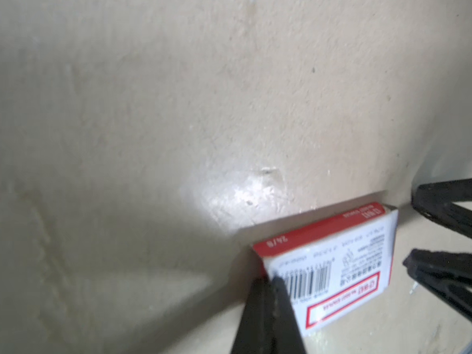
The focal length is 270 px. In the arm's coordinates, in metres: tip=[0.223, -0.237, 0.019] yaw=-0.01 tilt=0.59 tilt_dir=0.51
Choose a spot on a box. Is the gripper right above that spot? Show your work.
Box: at (332, 259)
Where the gripper would land: (253, 280)
Gap right in the picture ≈ 0.029 m
Gap up in the picture ≈ 0.004 m
Picture right, in the arm's axes = (cos(yaw), sin(yaw)) = (cos(-0.01), sin(-0.01)) = (1.000, -0.010)
Picture up, in the arm's axes = (-sin(yaw), cos(yaw)) = (0.010, 1.000)
Move = gap right × picture right + gap up × picture up = 0.029 × (1.000, -0.010) + 0.004 × (0.010, 1.000) = (0.029, 0.004) m
Goal = tip + move = (0.223, -0.237) + (0.029, 0.004) = (0.252, -0.233) m
Distance to move = √(0.029² + 0.004²) = 0.029 m
Lined up (within 0.02 m)? 0.029 ≥ 0.02, so no
